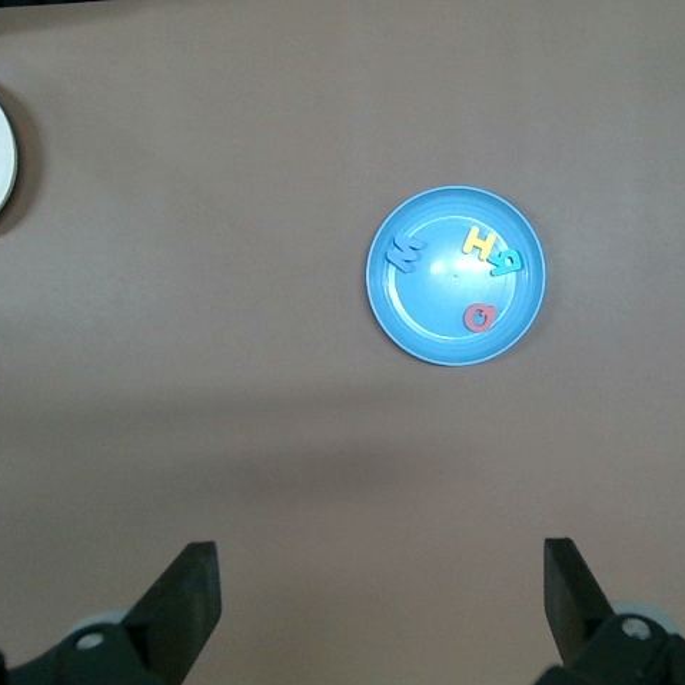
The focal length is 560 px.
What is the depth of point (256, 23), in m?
0.626
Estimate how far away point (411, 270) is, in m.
0.632
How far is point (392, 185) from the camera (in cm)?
63.2
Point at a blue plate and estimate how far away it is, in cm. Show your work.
Location: (431, 306)
Opposite edges: (365, 276), (545, 276)
Size in pixels = 545 − 365 = 180 px
Actual size ≈ 19.9 cm
Distance = focal length × actual size / size in pixels = 560 × 19.9 / 180 = 61.9 cm
